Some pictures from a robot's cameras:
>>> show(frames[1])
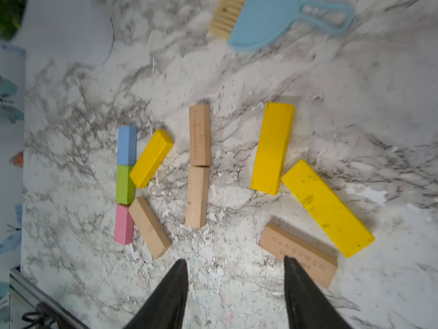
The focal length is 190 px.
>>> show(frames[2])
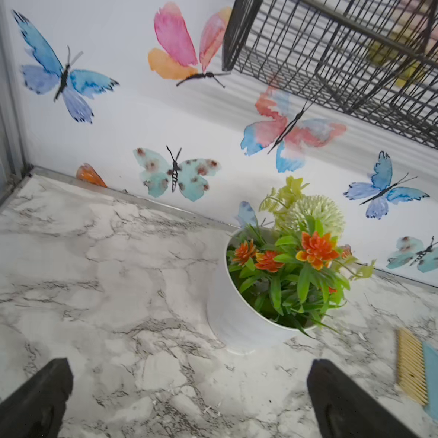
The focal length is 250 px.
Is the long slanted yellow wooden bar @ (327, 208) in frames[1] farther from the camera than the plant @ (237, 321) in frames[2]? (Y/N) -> N
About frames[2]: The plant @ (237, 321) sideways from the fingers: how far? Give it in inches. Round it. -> right 2 inches
